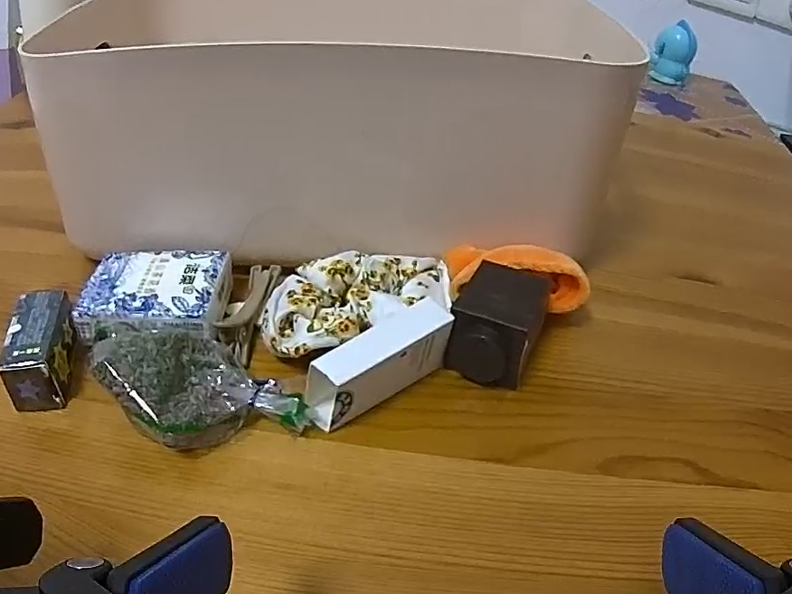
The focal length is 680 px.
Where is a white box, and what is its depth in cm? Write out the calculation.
Pixel: (372, 366)
Edges: (306, 405), (451, 320)
Apparent size = √((451 - 306)² + (405 - 320)²) = 168 px
Physical size ≈ 6.3 cm
Distance from the camera = focal length × physical size / apparent size = 680 × 6.3 / 168 = 25.5 cm
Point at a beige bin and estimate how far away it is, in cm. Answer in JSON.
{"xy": [277, 114], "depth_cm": 25.1}
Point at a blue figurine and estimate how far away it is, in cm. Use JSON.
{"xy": [674, 48], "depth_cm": 62.5}
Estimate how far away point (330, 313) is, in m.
0.264
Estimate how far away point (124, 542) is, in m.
0.199
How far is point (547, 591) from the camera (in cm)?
20.5
